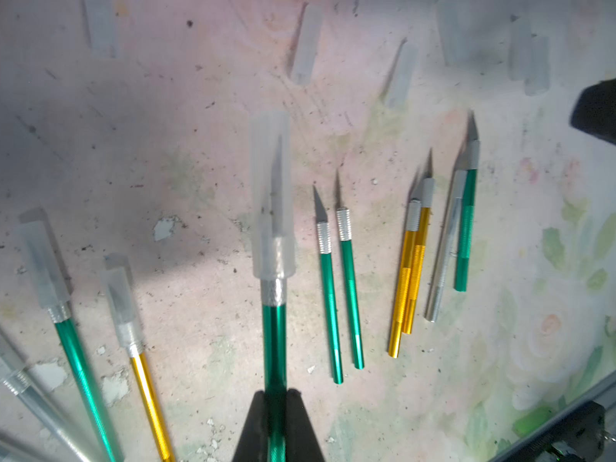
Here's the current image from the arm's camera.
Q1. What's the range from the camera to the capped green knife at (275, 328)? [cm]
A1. 8 centimetres.

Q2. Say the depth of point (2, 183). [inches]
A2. 4 inches.

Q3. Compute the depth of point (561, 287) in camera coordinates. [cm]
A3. 29 centimetres.

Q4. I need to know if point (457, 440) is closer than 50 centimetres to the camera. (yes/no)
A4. Yes.

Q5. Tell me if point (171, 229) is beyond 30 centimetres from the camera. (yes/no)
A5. No.

